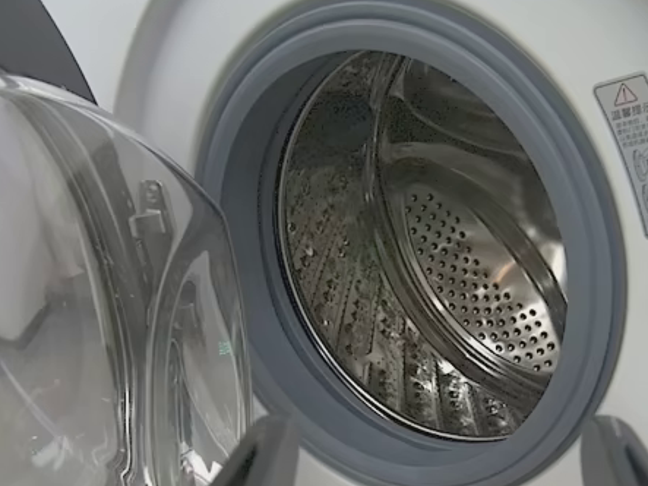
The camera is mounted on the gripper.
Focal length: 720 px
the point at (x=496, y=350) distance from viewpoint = 31.4 in
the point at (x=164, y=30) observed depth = 20.7 in
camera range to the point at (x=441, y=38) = 15.7 in
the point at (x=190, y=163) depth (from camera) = 21.5 in
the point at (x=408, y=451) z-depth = 20.9 in
